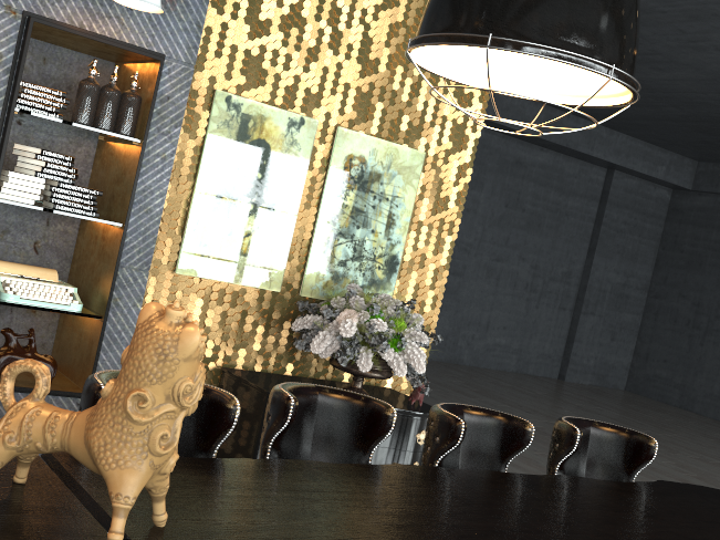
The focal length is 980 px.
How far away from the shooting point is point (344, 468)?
3.20 m

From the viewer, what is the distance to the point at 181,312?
6.75 feet

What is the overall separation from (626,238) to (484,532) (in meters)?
15.7

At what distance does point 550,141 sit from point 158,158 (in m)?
11.3

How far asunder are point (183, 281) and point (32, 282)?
909mm

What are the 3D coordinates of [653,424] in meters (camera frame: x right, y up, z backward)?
(4.18, -2.20, -14.20)

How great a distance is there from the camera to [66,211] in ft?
16.1

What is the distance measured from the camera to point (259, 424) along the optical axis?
17.7ft

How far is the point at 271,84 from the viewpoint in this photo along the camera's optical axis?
18.9ft

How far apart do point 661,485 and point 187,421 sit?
7.27 feet

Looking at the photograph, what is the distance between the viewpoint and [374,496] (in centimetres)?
294

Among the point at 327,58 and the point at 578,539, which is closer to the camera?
the point at 578,539

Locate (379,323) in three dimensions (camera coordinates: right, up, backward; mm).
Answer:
(112, -306, -5600)

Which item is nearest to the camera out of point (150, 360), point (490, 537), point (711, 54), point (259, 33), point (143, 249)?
point (150, 360)

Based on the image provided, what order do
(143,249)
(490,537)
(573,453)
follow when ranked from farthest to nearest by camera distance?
1. (143,249)
2. (573,453)
3. (490,537)

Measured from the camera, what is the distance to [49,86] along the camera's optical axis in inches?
210

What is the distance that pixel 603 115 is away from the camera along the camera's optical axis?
50.1 feet

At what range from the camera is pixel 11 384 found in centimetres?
220

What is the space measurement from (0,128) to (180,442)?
7.57ft

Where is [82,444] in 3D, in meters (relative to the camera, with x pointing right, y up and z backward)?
(-0.60, -0.37, -2.09)

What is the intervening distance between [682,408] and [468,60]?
51.7 ft

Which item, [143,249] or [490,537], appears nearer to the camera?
[490,537]

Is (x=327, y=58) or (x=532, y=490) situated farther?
(x=327, y=58)
